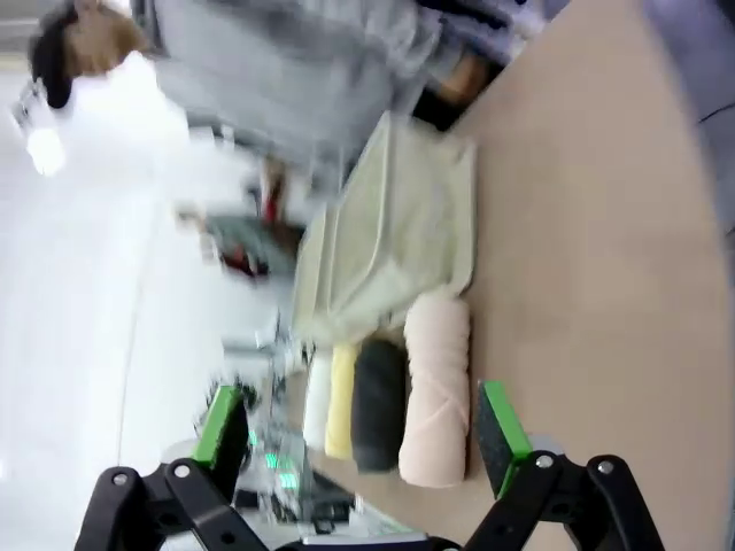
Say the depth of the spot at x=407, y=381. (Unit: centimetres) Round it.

Approximately 64 cm.

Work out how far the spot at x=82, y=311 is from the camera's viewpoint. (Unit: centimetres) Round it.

The camera is 390 cm from the spot at x=82, y=311.

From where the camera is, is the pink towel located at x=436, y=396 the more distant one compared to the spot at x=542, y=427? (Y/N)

Y

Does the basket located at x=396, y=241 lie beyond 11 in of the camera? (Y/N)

Y

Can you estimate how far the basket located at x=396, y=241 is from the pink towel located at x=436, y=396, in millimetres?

Looks like 182 mm.

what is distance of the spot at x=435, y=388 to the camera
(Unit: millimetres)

Around 444 mm.

